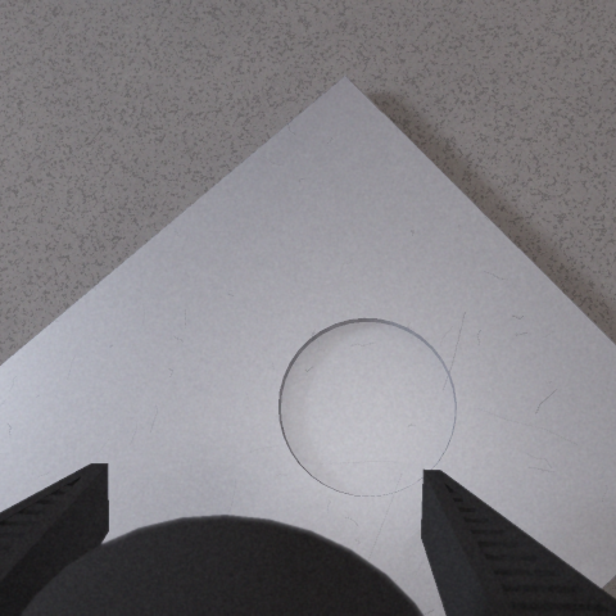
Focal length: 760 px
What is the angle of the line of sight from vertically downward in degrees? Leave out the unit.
14
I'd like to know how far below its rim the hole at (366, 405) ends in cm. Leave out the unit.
0.6
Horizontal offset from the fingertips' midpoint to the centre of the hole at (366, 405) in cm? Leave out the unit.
3.4
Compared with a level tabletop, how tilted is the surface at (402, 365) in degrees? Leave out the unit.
0
